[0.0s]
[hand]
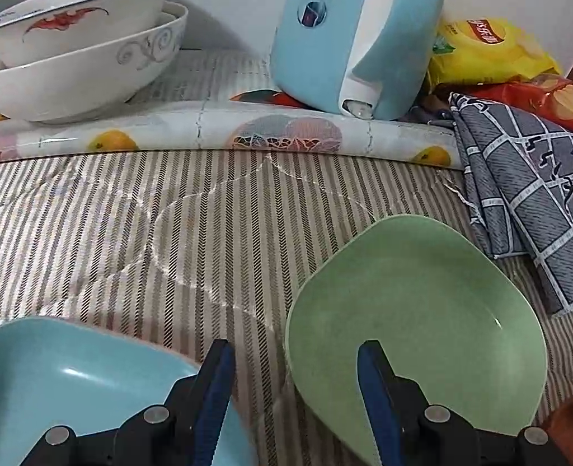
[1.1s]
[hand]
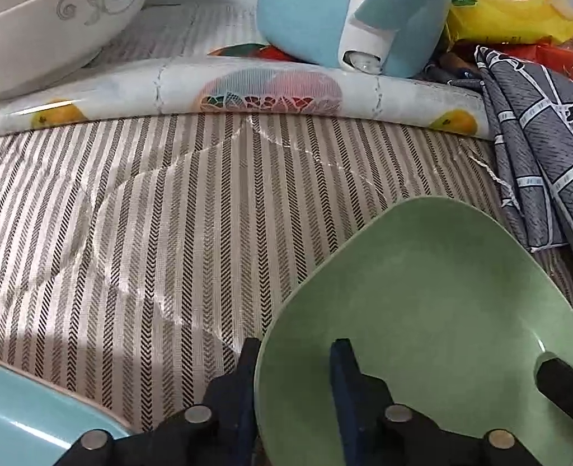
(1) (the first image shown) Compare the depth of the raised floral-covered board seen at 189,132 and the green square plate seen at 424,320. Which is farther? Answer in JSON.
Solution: {"result": "raised floral-covered board"}
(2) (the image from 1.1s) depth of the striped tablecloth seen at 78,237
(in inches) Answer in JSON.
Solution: {"result_in": 5.4}
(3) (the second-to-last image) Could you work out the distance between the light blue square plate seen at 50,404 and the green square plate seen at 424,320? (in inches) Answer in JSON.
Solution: {"result_in": 8.0}
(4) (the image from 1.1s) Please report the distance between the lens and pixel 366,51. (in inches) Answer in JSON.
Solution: {"result_in": 7.6}
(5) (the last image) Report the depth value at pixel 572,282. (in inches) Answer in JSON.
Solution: {"result_in": 6.7}
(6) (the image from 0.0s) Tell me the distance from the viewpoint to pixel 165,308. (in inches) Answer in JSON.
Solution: {"result_in": 6.6}
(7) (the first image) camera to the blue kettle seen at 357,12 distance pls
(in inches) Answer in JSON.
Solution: {"result_in": 8.2}
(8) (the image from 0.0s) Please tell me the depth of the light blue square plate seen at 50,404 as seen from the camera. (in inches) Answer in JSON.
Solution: {"result_in": 4.7}
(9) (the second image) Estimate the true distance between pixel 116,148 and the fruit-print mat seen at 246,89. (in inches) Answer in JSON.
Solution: {"result_in": 3.0}
